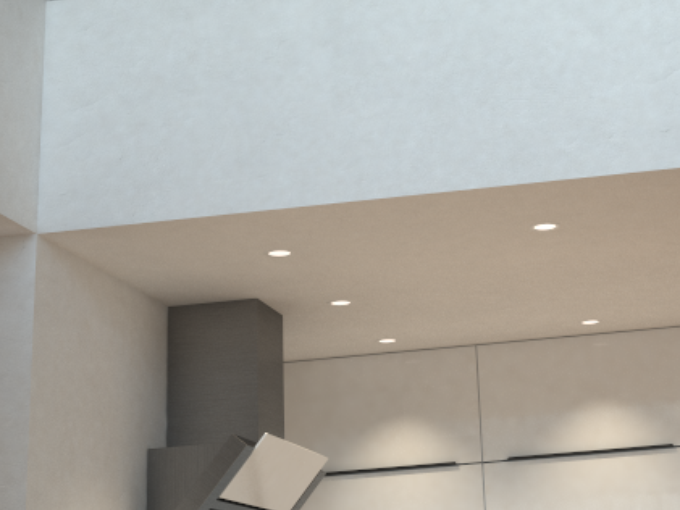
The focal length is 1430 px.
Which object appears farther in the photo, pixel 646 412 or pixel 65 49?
pixel 646 412

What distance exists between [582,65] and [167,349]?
6.12 feet

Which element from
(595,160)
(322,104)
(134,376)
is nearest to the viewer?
(595,160)

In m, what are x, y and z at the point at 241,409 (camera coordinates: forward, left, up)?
(4.82, 0.32, -0.50)

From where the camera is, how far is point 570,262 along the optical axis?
4.57 m

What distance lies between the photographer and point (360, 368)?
5.91 m

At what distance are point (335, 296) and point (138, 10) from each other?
4.09ft

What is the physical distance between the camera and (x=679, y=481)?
5.47 meters

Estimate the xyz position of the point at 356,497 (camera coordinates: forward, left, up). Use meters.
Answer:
(5.79, -0.07, -0.96)

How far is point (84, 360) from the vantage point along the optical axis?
430cm

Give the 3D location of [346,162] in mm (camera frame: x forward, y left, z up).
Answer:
(3892, -19, 251)

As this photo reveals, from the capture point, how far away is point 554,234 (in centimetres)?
424

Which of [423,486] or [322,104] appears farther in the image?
[423,486]

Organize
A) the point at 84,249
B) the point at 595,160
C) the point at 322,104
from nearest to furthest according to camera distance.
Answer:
the point at 595,160 < the point at 322,104 < the point at 84,249

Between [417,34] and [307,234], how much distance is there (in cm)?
67

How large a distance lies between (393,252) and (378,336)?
125 centimetres

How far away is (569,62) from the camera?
3.80m

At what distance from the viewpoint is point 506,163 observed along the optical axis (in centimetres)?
377

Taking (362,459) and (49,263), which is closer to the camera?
(49,263)

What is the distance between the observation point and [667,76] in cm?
372

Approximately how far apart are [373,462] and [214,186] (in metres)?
2.15

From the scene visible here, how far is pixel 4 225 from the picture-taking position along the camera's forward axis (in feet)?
13.1

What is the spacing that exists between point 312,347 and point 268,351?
786 millimetres
